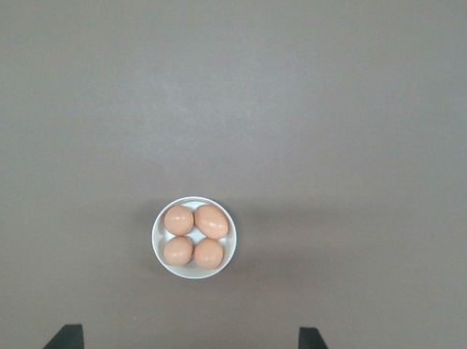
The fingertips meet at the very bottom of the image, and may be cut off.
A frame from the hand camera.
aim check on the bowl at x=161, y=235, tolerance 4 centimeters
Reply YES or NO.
NO

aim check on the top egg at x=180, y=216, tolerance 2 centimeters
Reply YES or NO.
NO

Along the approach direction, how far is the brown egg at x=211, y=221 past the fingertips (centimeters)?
35.6 centimeters

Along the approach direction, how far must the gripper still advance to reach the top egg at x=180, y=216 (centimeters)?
34.9 centimeters

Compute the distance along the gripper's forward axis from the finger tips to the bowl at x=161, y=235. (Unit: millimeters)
370 millimeters

